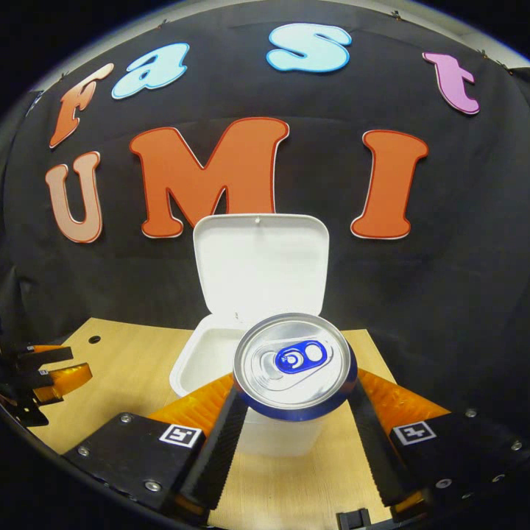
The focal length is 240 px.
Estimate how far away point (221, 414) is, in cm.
9.0
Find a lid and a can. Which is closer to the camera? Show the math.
Lid: pixel (260, 251), depth ≈ 31.7 cm
Can: pixel (294, 361), depth ≈ 11.1 cm
Comparison: 11.1 < 31.7
Closer to the camera: can
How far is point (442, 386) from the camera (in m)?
0.634
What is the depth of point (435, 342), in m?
0.632
